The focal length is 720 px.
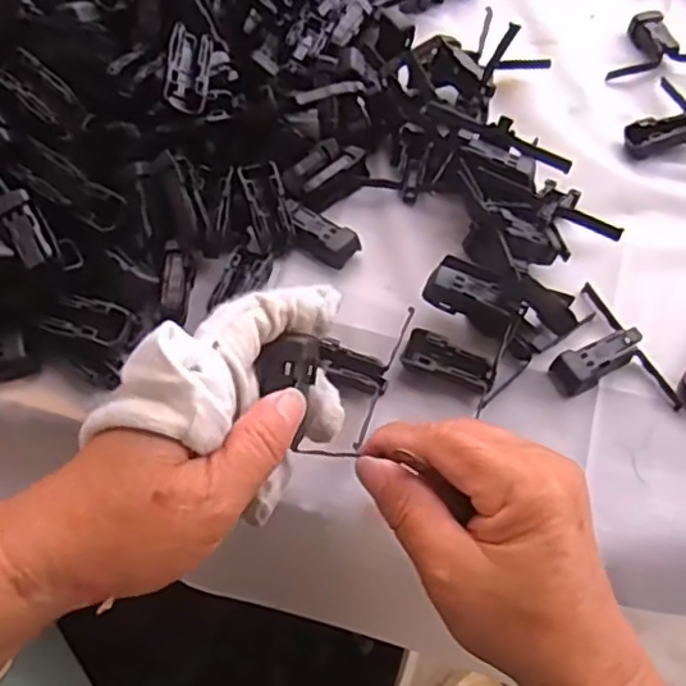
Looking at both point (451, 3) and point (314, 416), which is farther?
point (451, 3)

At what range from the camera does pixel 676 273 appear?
0.404 meters

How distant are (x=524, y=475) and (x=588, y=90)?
32.6 cm

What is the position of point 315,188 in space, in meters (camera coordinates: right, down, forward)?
(-0.015, -0.086, 0.424)

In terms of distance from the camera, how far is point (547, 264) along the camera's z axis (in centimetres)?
40.3

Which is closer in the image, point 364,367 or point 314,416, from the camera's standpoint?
point 314,416

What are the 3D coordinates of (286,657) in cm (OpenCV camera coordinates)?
(-3.7, 20.5, 45.8)

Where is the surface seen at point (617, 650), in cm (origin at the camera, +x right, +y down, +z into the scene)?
(9.8, 11.0, 24.3)

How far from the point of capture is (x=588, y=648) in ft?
0.772

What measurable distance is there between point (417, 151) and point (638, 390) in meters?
0.189

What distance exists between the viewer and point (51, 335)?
1.240 ft

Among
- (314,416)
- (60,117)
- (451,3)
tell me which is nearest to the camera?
(314,416)

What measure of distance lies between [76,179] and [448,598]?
0.910 feet

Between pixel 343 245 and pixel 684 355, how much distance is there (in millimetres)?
192

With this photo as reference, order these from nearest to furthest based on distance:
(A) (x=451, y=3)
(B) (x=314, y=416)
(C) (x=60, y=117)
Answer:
1. (B) (x=314, y=416)
2. (C) (x=60, y=117)
3. (A) (x=451, y=3)

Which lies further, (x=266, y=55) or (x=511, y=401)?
(x=266, y=55)

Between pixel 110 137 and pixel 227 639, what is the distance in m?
0.301

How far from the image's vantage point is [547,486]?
0.242m

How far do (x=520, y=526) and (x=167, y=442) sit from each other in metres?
0.123

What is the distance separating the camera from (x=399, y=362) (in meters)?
0.380

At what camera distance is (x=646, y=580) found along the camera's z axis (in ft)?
1.054

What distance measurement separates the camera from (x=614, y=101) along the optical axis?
0.473 meters

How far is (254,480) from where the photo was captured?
0.846 feet
